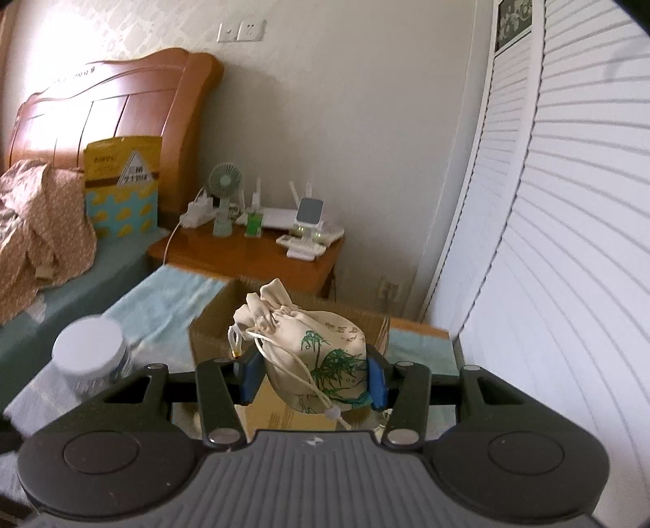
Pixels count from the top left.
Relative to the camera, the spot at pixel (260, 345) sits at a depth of 5.0 inches.
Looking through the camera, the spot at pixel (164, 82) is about 30.8 inches away.
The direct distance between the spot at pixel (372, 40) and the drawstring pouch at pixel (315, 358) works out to 38.6 inches.
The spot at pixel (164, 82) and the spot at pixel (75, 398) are 39.5 inches apart.
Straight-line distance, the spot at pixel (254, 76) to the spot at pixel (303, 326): 39.6 inches.
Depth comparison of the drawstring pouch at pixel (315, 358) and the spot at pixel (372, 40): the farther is the spot at pixel (372, 40).
